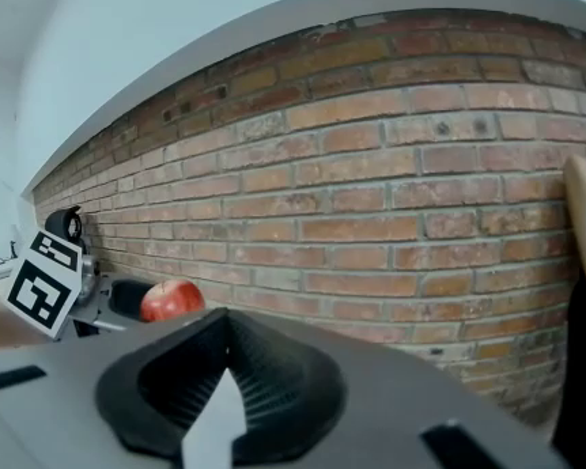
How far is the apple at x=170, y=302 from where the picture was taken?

195 mm

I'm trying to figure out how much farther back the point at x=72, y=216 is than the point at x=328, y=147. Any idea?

163 mm

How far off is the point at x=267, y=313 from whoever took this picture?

504 mm

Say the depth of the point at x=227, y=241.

489 mm

